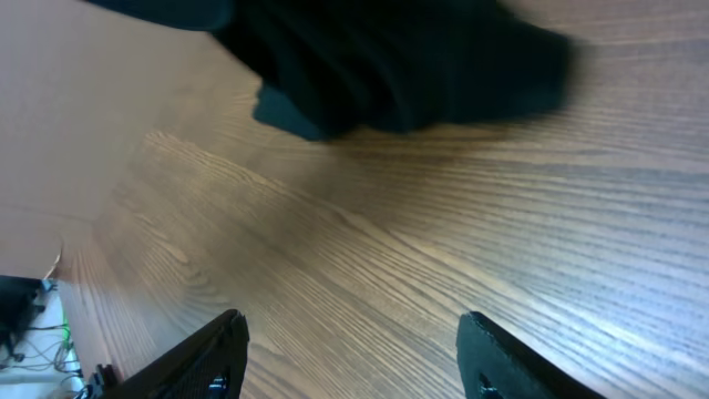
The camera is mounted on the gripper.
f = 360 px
gripper advance to level with the black fabric at 397,65: 27.0 centimetres
the black fabric at 397,65 horizontal offset from tool tip: 3.9 centimetres right
